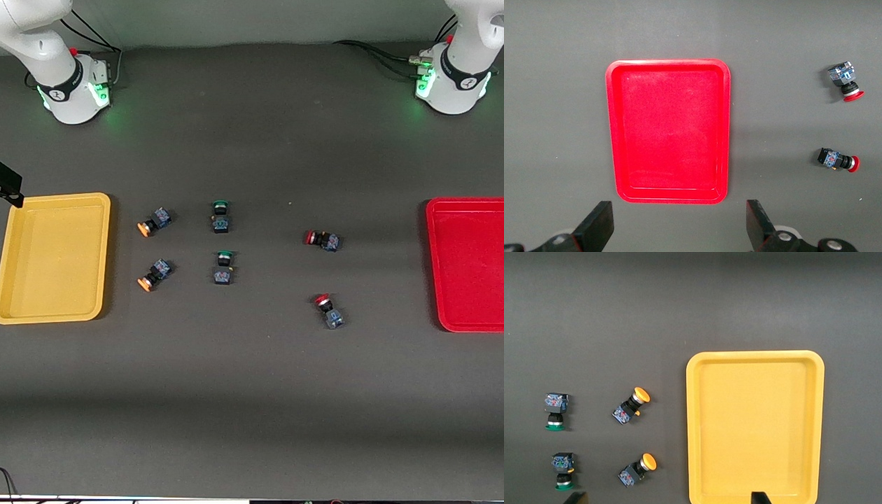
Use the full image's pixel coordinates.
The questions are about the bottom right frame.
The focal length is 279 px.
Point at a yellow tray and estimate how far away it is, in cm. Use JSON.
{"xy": [756, 432], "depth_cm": 57.8}
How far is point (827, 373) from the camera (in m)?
0.552
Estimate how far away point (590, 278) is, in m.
0.555
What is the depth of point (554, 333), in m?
0.577
